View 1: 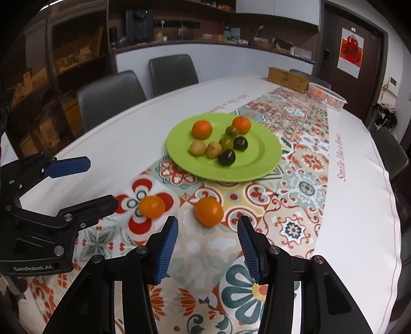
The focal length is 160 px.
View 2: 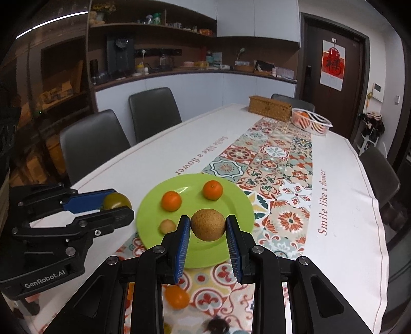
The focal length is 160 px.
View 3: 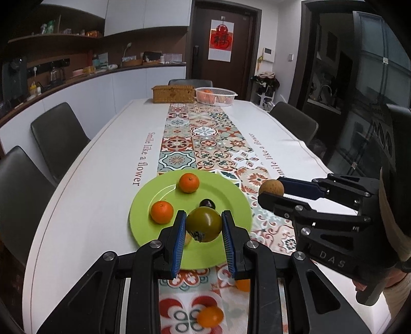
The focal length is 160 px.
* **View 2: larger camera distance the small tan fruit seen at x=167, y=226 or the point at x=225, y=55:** the point at x=225, y=55
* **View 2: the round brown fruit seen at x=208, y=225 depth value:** 112 mm
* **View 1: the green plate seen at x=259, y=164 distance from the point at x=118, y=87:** 839 mm
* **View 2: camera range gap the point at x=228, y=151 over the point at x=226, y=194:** 173 mm
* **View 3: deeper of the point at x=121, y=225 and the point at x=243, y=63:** the point at x=243, y=63
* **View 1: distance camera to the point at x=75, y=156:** 293 mm
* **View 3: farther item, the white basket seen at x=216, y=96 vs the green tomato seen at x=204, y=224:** the white basket
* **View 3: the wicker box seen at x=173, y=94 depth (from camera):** 839 mm
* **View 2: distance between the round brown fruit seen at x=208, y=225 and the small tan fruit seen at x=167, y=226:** 162 mm
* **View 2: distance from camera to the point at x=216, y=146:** 526 mm
